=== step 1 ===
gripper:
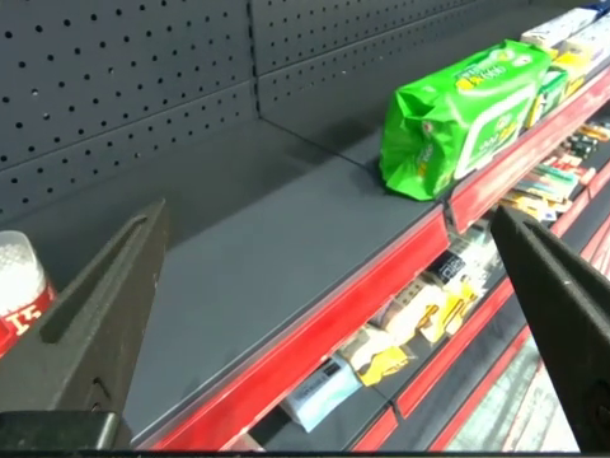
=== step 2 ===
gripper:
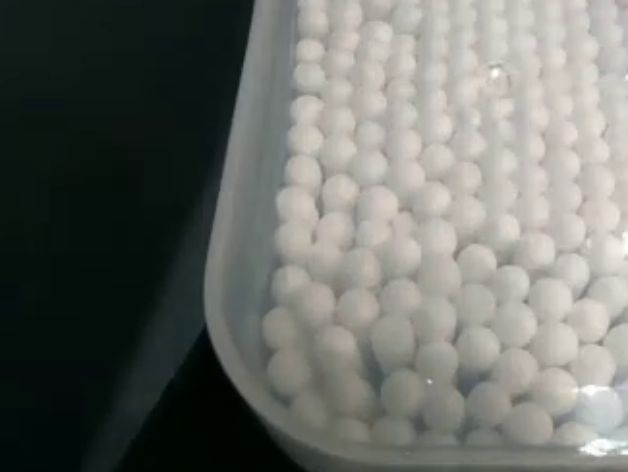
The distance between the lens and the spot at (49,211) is 0.23 meters.
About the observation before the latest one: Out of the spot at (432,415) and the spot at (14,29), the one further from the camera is the spot at (432,415).
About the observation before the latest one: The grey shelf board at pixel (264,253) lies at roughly 0.38 meters from the camera.
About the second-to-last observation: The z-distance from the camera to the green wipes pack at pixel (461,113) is 0.37 meters.
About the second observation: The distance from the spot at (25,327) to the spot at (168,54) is 0.11 meters.
